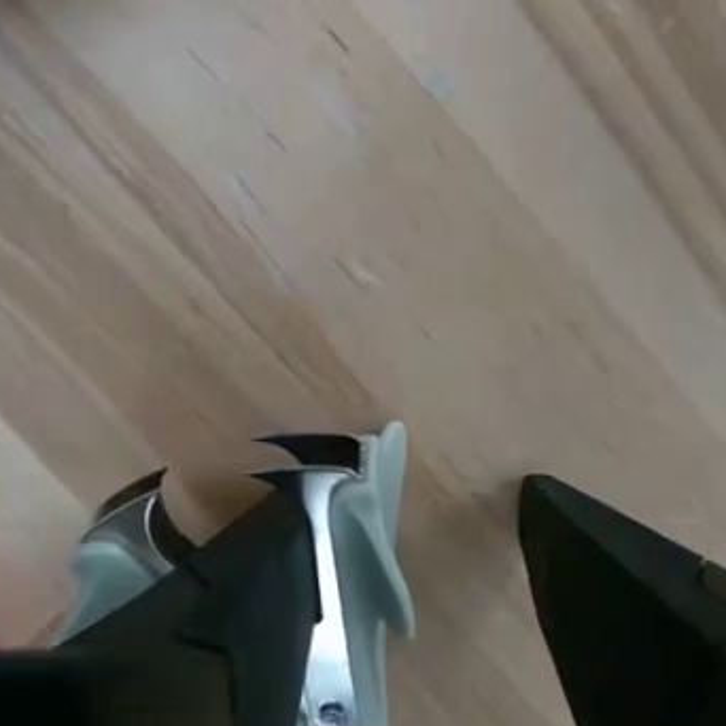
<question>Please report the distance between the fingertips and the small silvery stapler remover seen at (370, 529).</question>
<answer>1.4 centimeters</answer>
